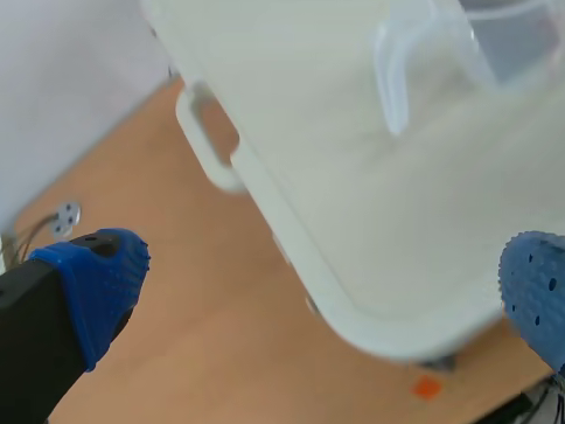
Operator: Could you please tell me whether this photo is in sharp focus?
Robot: No, much of the photo is rather blurry.
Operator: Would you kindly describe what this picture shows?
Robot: A blurry view from a gripper with blue, dotted fingertips shows a pale tray or board with a handle on a brown surface, with a clear plastic container that has a handle resting on it.
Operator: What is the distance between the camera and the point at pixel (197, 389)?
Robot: 56.2 centimeters
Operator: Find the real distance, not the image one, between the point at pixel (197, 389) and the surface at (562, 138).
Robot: 47.7 centimeters
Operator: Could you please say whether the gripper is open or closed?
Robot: The gripper is open, with its two fingers wide apart.
